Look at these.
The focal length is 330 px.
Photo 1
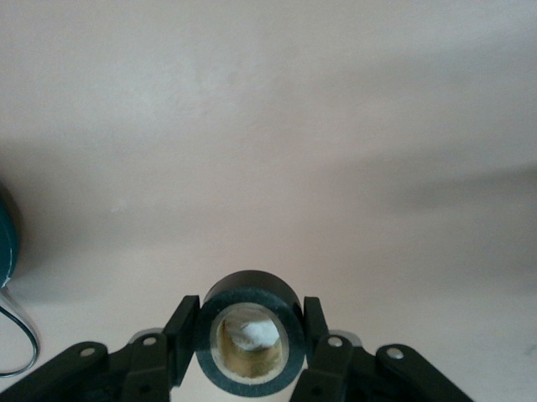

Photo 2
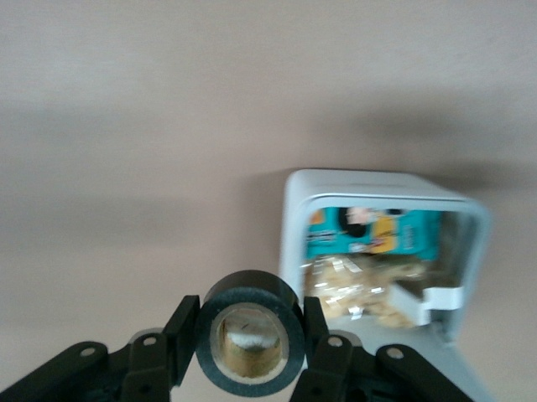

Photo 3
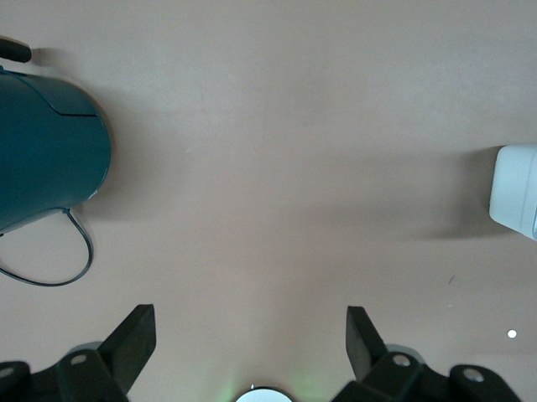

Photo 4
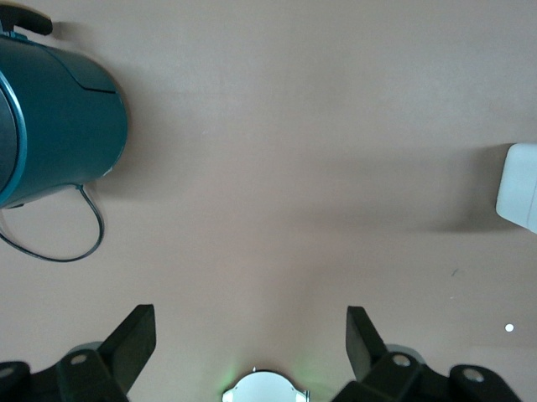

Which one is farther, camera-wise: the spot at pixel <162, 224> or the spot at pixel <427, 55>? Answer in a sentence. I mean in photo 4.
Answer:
Measured from the camera, the farther of the spot at pixel <162, 224> and the spot at pixel <427, 55> is the spot at pixel <162, 224>.
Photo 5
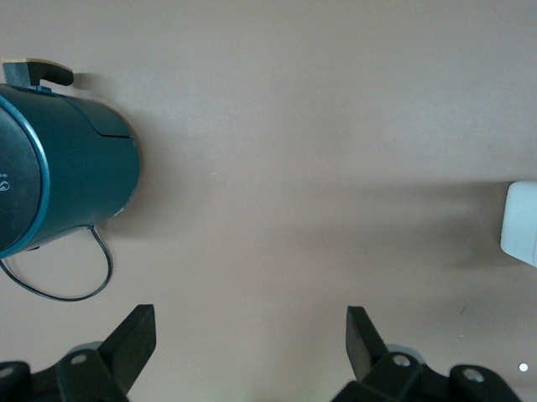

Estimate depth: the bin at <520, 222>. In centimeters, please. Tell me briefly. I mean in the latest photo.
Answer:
The bin at <520, 222> lies at roughly 57cm from the camera.
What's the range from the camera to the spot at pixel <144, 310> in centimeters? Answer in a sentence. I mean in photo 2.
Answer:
From the lens, the spot at pixel <144, 310> is about 39cm away.
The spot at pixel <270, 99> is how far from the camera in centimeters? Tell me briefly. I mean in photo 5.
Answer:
The spot at pixel <270, 99> sits 59cm from the camera.
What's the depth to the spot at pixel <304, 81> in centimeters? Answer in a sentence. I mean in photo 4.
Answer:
The picture puts the spot at pixel <304, 81> at a depth of 57cm.
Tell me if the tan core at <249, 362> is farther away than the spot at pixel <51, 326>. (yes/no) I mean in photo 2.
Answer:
No
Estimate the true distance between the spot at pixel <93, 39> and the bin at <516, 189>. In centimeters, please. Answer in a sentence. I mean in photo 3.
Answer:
A straight line from the spot at pixel <93, 39> to the bin at <516, 189> would be 75cm long.
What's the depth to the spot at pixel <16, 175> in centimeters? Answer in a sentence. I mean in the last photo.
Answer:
The distance between the lens and the spot at pixel <16, 175> is 36cm.
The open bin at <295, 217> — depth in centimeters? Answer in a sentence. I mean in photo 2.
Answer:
The picture puts the open bin at <295, 217> at a depth of 23cm.
